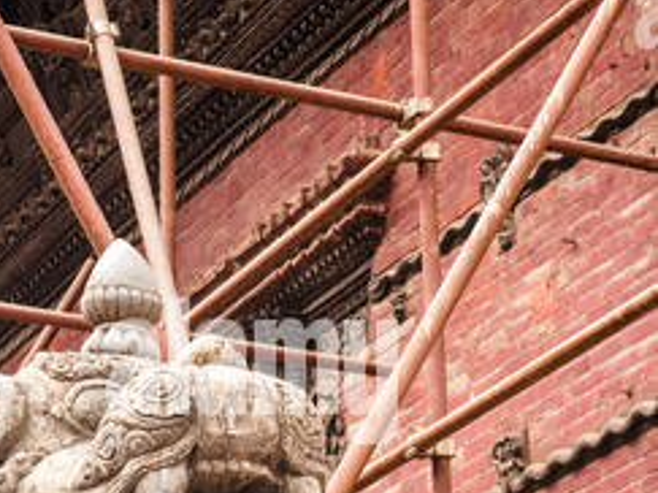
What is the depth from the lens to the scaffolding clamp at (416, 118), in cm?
830.9
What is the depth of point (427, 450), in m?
7.801
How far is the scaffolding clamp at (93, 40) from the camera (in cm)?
741.8
